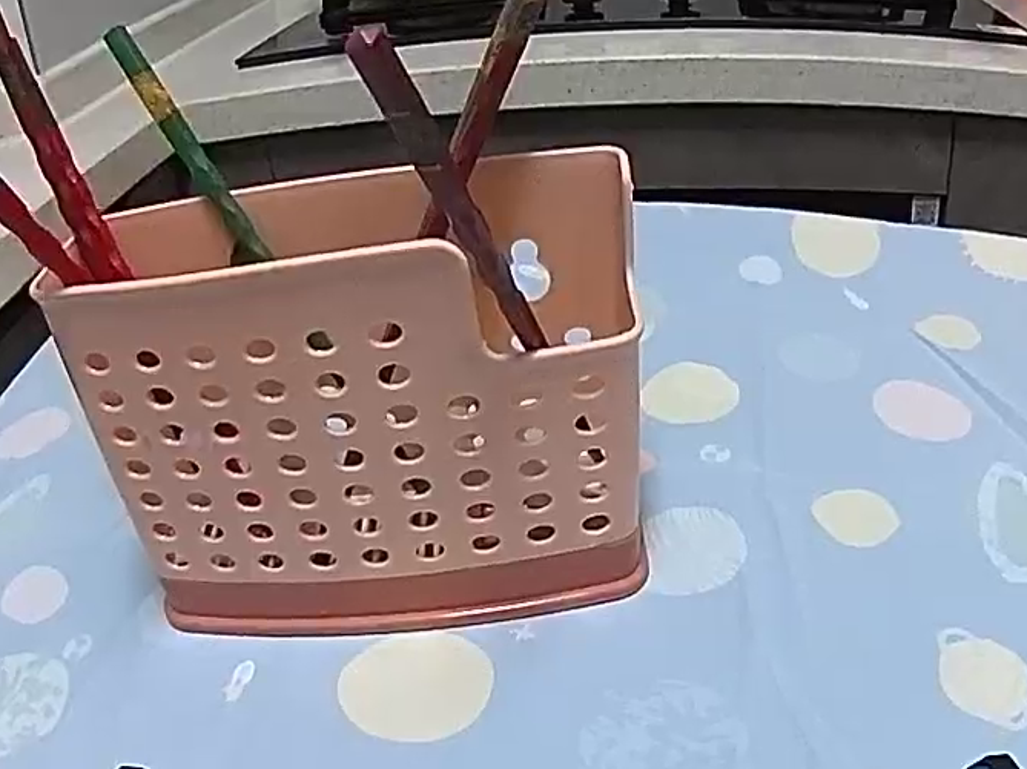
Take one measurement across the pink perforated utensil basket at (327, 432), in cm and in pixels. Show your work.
Physical size ≈ 15.9 cm
Edge pixels: (325, 177), (375, 630)
Apparent size = √((375 − 325)² + (630 − 177)²) = 456 px
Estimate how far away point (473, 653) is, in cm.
32.4
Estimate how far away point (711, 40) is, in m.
0.72
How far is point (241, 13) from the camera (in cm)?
109.4
